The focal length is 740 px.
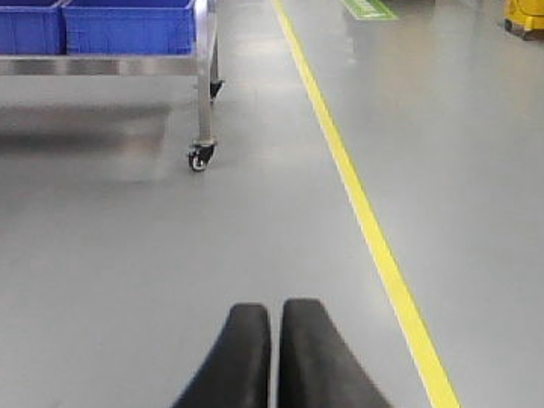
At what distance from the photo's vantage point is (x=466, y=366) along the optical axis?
162.2 cm

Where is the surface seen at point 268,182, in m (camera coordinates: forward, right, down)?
(2.463, -0.011, -0.072)

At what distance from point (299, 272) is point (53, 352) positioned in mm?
641

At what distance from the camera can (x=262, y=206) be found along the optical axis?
2299 millimetres

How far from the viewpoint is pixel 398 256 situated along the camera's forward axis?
203.6 cm

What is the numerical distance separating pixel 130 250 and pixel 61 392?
22.69 inches

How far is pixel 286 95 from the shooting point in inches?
129.29

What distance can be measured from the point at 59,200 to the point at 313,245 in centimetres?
82.2

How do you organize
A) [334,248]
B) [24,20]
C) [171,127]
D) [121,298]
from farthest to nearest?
[171,127]
[24,20]
[334,248]
[121,298]

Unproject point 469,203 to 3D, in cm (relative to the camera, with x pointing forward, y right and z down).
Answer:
(233.6, 61.7, -0.3)

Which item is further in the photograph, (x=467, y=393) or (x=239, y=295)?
(x=239, y=295)

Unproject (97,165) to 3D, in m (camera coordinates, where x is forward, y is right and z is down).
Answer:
(2.568, -0.596, -0.133)

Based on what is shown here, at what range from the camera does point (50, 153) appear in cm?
265.9

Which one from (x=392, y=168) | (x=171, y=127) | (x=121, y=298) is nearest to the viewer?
(x=121, y=298)

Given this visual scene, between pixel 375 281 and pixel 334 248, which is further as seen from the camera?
pixel 334 248

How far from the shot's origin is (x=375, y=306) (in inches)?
71.69

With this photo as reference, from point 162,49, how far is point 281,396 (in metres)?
2.40

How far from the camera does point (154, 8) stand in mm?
2372

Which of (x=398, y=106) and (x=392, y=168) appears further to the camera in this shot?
(x=398, y=106)

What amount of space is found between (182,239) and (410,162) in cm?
93.2

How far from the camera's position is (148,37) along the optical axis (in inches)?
94.83

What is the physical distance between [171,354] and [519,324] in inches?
31.67

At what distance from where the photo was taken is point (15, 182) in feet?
8.02
